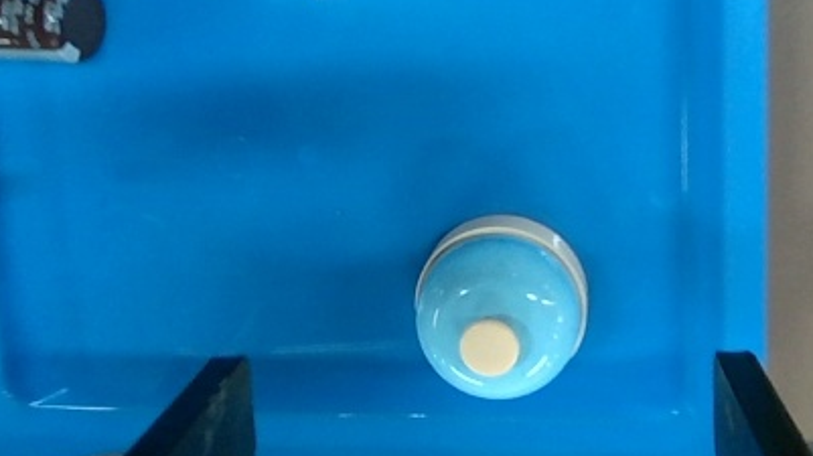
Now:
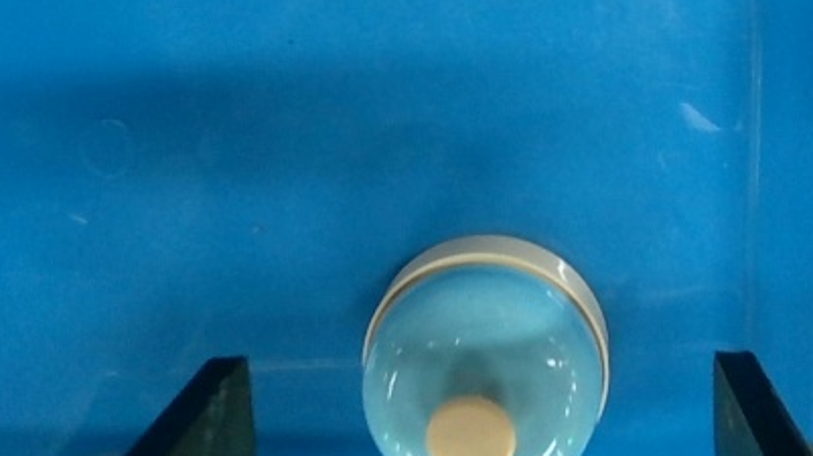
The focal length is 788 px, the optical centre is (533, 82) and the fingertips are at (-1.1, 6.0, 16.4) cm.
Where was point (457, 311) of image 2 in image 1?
[480, 265]
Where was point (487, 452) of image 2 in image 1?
[500, 357]
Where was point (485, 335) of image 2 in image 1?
[499, 281]
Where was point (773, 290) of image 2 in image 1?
[698, 250]
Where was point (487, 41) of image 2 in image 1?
[501, 74]
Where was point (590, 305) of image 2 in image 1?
[574, 264]
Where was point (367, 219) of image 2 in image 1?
[418, 203]
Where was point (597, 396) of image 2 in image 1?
[576, 325]
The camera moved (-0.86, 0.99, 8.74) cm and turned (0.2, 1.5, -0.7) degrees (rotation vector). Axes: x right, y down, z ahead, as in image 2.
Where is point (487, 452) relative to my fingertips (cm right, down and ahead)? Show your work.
Same point in image 1: (500, 357)
Lens distortion: small
With the camera's turn undone = (500, 357) rotated by (-0.2, -1.5, 0.7) degrees = (476, 360)
Disparity in y = 360 - 452 = -92 px
Pixels from centre = 360 - 82 = 278 px
Depth = (focal length * move down - pixels from centre * move ahead) / disparity = (788 * 0.99 - 278 * 8.74) / (-92) = (780.12 - 2429.72) / (-92) = -1649.6 / (-92) = 17.9 cm
Right of the camera = (x - centre x) * depth / focal length = (487 - 533) * 17.9 / 788 = -1.0 cm
Down from the camera = (y - centre y) * depth / focal length = (452 - 82) * 17.9 / 788 = 8.4 cm
From the fingertips = (right, down, depth) - fingertips = (-1.0, 8.4, 17.9) - (-1.1, 6.0, 16.4) = (0.1, 2.4, 1.5) cm
Is that point where the fingertips would close? no
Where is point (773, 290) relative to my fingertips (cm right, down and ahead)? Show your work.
Same point in image 1: (698, 250)
Lens distortion: small
With the camera's turn undone = (698, 250) rotated by (-0.2, -1.5, 0.7) degrees = (675, 254)
Disparity in x = 675 - 773 = -98 px
Pixels from centre = 675 - 533 = 142 px
Depth = (focal length * move right - pixels from centre * move ahead) / disparity = (788 * (-0.86) - 142 * 8.74) / (-98) = (-677.68 - 1241.08) / (-98) = -1918.76 / (-98) = 19.6 cm
Right of the camera = (x - centre x) * depth / focal length = (773 - 533) * 19.6 / 788 = 6.0 cm
Down from the camera = (y - centre y) * depth / focal length = (290 - 82) * 19.6 / 788 = 5.2 cm
From the fingertips = (right, down, depth) - fingertips = (6.0, 5.2, 19.6) - (-1.1, 6.0, 16.4) = (7.1, -0.8, 3.2) cm
Is that point where the fingertips would close? no
